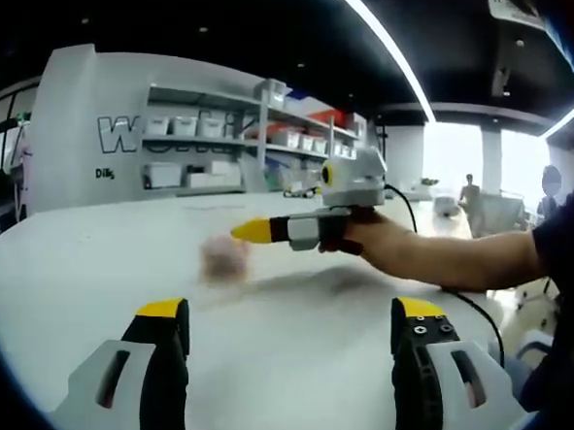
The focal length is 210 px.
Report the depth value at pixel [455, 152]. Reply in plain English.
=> From where the picture was taken, pixel [455, 152] is about 3.62 m away.
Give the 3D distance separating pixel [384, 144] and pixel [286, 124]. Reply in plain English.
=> The distance of pixel [384, 144] from pixel [286, 124] is about 1.93 m.
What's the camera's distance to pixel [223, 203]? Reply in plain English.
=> The camera is separated from pixel [223, 203] by 0.90 m.
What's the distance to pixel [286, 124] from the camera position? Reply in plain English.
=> From the lens, pixel [286, 124] is about 3.36 m away.
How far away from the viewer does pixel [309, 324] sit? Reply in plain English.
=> Pixel [309, 324] is at a depth of 0.19 m.
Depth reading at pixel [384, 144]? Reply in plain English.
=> The camera is separated from pixel [384, 144] by 1.97 m.
